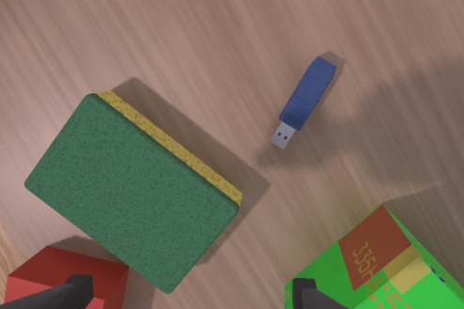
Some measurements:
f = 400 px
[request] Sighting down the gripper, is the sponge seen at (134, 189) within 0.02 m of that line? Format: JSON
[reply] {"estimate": false}
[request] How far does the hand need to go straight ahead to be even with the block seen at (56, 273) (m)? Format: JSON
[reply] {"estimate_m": 0.067}
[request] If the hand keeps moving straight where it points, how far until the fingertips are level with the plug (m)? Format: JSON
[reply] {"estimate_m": 0.076}
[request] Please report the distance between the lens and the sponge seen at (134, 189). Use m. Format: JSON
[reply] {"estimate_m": 0.193}
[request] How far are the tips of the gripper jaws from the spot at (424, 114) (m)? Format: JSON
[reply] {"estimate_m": 0.141}
